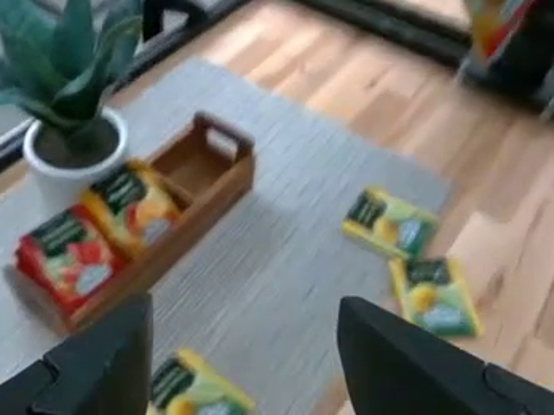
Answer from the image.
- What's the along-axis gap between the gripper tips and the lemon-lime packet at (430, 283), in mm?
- 327 millimetres.
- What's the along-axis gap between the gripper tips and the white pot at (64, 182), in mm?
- 345 millimetres.
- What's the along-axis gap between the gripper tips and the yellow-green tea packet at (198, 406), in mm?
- 234 millimetres.
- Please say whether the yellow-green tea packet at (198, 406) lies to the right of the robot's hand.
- No.
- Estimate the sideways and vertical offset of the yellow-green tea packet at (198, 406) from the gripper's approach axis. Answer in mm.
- Left by 18 millimetres / down by 207 millimetres.
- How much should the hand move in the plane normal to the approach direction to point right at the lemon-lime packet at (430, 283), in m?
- Right by 0.189 metres / down by 0.147 metres.
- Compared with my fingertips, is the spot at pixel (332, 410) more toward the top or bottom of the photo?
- Bottom.
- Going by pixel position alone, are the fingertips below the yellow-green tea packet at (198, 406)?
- No.
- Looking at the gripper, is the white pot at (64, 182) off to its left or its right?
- Left.
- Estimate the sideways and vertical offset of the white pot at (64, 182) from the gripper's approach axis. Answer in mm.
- Left by 137 millimetres / down by 58 millimetres.
